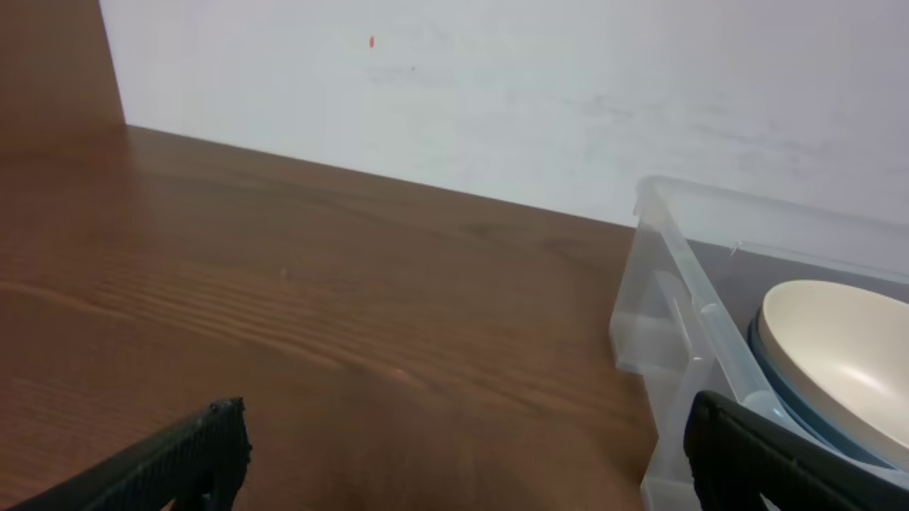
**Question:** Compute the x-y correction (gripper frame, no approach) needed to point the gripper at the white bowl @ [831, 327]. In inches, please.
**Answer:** Shift 10.6 inches right and 4.6 inches down.

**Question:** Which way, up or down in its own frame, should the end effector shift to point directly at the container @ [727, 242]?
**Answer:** Shift down.

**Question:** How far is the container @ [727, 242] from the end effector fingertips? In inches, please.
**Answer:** It measures 14.4 inches.

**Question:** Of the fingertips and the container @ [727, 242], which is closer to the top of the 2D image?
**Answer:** The container @ [727, 242] is closer to the top edge than the fingertips.

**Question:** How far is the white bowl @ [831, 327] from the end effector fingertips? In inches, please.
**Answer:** It measures 14.0 inches.

